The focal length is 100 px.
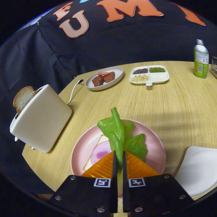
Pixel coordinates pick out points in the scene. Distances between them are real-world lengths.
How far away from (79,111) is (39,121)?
0.17m

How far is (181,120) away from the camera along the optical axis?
0.19 m

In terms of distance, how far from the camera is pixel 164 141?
0.17m

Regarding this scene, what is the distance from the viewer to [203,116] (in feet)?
0.53

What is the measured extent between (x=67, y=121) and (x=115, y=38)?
0.67 meters

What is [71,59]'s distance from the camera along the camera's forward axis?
857mm

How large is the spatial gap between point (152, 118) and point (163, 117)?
28 mm

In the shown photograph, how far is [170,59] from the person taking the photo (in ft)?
1.58

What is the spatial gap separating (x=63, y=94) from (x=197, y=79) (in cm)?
74.5

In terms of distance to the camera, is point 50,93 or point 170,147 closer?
point 170,147

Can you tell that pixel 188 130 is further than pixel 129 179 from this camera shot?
Yes

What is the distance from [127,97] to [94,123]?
0.14 meters

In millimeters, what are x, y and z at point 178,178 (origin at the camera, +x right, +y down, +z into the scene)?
(121, 145, 98)

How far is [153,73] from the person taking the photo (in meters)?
0.34

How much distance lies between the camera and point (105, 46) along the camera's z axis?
2.022 ft

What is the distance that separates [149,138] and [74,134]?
0.751ft

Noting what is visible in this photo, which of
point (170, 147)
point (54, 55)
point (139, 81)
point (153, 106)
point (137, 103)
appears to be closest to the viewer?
point (170, 147)

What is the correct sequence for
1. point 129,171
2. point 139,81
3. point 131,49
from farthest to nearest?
point 131,49 → point 139,81 → point 129,171

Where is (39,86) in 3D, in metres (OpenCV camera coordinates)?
(-0.747, -0.272, 0.845)

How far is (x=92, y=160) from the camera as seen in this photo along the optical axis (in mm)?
173

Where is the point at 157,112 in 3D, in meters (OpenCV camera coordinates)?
(0.127, 0.012, 0.235)

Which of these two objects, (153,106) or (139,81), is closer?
(153,106)

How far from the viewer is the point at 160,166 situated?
0.12 meters
